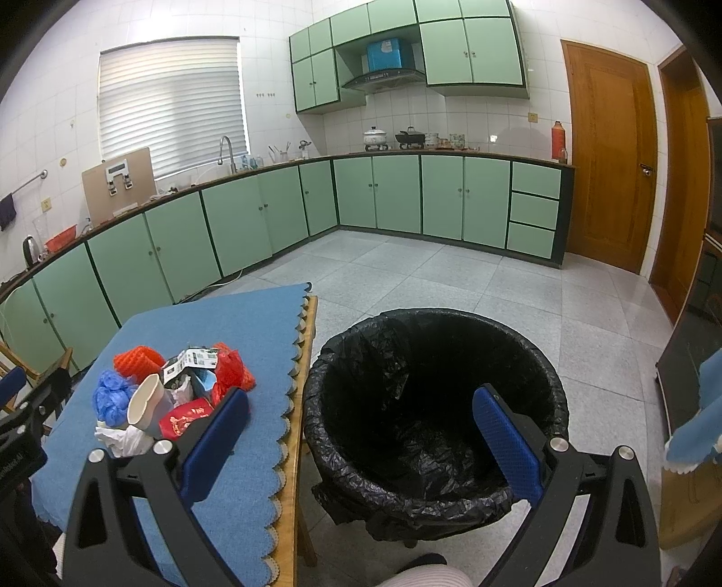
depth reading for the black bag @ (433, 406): 0.49 m
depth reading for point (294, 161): 2.12 m
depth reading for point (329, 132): 2.86 m
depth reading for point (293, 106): 2.41 m
